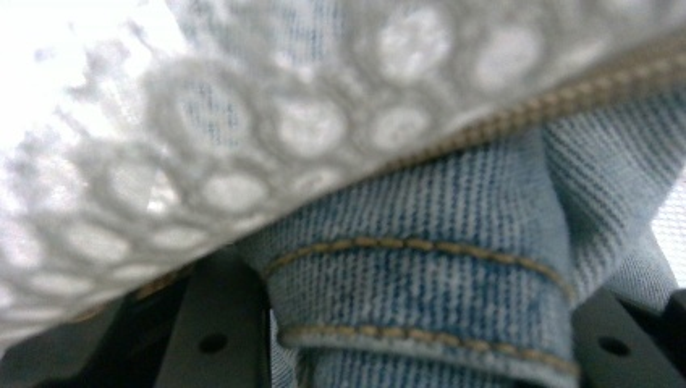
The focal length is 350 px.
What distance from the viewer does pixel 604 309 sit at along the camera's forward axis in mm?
65

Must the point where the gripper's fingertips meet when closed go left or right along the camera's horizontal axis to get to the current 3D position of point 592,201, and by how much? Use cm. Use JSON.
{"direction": "right", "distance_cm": 3.3}

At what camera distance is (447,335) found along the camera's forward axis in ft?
0.156

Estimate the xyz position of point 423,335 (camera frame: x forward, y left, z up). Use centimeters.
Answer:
(4.8, -1.1, -2.0)

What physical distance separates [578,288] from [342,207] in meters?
0.047

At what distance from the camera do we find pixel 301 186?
0.191 feet

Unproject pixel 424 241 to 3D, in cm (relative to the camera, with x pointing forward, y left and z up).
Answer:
(5.1, -1.2, -0.7)

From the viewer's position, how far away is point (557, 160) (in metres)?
0.060

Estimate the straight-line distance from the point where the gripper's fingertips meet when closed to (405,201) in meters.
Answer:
0.059

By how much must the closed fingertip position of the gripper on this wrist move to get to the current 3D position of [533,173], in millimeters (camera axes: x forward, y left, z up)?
(-55, -21, 10)

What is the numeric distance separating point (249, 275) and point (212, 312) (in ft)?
0.040

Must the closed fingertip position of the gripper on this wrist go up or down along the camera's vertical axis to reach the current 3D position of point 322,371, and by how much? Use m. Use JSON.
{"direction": "down", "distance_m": 0.020}

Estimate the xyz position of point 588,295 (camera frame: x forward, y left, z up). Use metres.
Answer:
(0.066, -0.047, -0.019)

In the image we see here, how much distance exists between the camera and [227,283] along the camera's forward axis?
72 mm

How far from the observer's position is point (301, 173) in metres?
0.057

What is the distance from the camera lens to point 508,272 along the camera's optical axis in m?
0.050

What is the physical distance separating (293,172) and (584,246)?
0.054 meters

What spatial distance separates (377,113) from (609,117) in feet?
0.131

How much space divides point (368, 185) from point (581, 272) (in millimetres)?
43

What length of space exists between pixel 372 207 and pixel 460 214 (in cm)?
1.3

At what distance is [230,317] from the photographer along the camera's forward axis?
0.064 m

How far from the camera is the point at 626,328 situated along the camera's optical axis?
6.1cm
